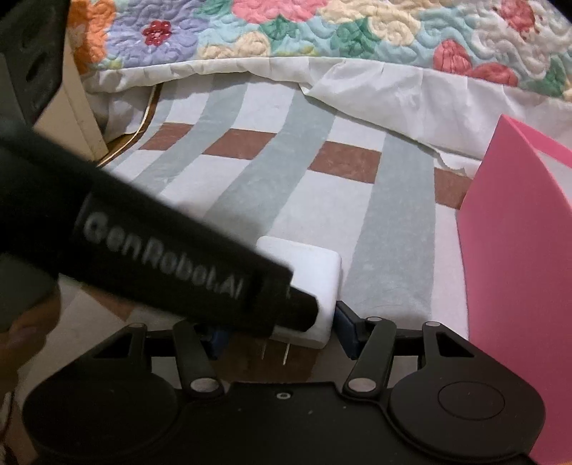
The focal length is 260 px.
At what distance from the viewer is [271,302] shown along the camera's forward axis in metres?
0.066

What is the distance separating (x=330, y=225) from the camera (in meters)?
0.212

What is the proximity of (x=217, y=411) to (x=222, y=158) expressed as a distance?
0.924ft

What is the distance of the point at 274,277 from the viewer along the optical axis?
6.3cm

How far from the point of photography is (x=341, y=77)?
273mm

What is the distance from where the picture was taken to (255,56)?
29.1 centimetres

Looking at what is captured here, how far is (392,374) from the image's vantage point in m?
0.124

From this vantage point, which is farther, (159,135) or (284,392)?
(159,135)

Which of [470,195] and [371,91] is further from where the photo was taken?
[371,91]

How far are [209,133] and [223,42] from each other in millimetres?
139

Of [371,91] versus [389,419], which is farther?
[371,91]

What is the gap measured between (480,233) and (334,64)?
0.259m

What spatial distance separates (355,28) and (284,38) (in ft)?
0.312

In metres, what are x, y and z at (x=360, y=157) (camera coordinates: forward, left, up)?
(0.274, -0.087, 0.099)

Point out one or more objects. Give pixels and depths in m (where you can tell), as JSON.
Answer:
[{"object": "charger", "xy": [315, 271], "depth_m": 0.132}, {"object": "white bed skirt", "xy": [375, 93], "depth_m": 0.262}, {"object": "pink box", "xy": [518, 250]}, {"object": "flowered quilt", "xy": [321, 28], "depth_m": 0.247}]

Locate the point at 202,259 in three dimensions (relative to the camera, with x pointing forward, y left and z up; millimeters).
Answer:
(50, 15, -2)

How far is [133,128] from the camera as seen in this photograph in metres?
0.396

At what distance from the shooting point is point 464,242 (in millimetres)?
182
